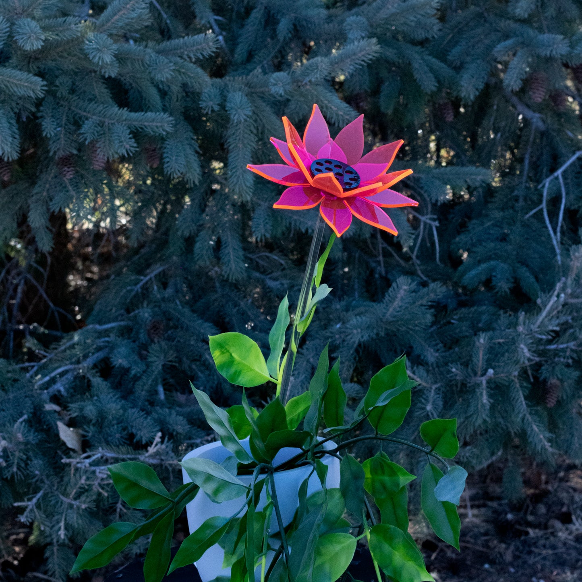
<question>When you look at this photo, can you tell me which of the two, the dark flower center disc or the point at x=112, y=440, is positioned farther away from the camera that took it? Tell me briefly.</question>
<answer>The point at x=112, y=440 is the more distant one.</answer>
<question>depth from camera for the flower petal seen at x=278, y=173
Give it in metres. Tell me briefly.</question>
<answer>The depth is 0.655 m.</answer>
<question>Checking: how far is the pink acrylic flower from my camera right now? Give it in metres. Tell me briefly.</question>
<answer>Close to 0.642 m.</answer>
